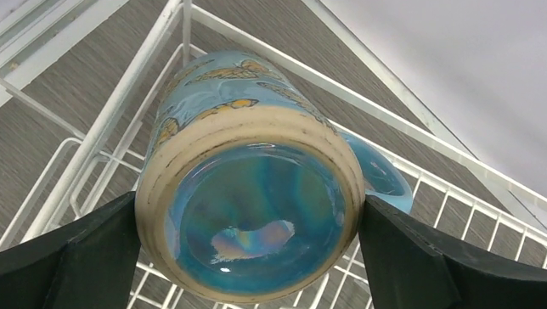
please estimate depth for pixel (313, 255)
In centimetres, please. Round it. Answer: roughly 13 centimetres
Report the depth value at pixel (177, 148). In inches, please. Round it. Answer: roughly 5 inches
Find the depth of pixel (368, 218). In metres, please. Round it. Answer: roughly 0.13 metres
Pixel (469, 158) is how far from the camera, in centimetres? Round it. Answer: roughly 24 centimetres
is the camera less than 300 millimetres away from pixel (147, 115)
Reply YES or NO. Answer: YES
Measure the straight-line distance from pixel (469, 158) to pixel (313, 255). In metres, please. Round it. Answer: roughly 0.16 metres
